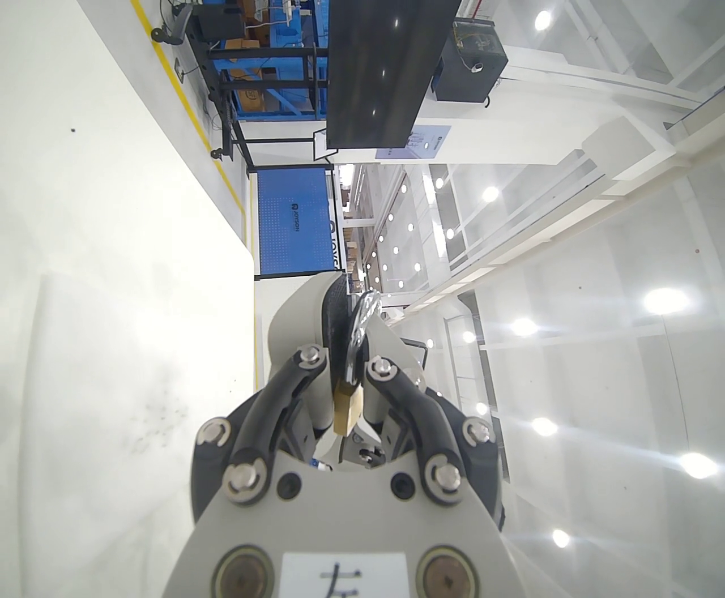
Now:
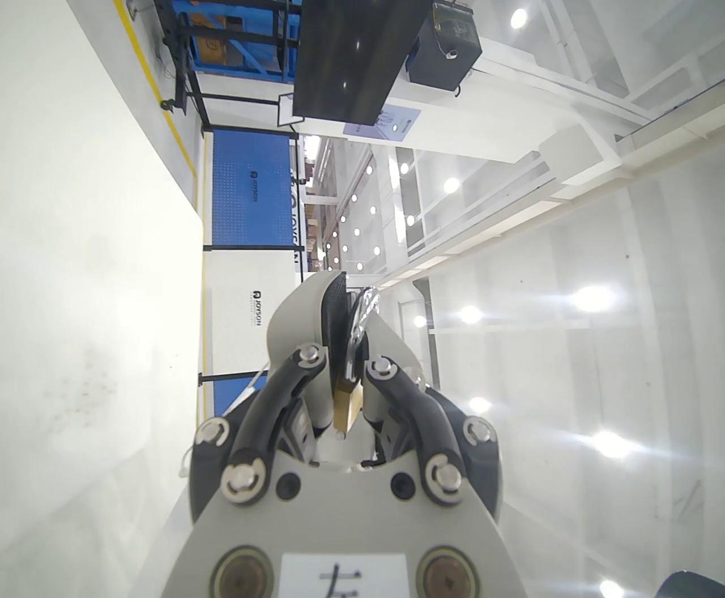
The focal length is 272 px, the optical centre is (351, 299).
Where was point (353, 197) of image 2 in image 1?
[390, 216]
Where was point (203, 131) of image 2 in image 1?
[248, 173]
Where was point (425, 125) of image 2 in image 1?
[456, 139]
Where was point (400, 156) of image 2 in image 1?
[434, 172]
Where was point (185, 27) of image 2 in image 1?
[227, 83]
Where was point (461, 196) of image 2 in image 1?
[503, 203]
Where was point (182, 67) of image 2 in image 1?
[227, 118]
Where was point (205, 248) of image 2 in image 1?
[255, 278]
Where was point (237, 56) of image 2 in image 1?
[273, 102]
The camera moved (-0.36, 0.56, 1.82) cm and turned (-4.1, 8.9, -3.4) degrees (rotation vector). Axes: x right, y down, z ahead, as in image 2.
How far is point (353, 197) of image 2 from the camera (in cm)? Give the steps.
In image 1: (390, 216)
Lens distortion: small
Corrected for the turn = (390, 216) rotated by (4.1, -8.9, 3.4) degrees = (353, 197)
Disparity in x = 353 - 353 = 0 px, too small to triangulate
Depth: about 899.7 cm
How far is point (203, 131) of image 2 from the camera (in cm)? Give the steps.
In image 1: (248, 173)
Lens distortion: small
Corrected for the turn = (248, 173) rotated by (4.1, -8.9, 3.4) degrees = (200, 130)
Disparity in x = 200 - 203 = -3 px, too small to triangulate
Depth: about 307.6 cm
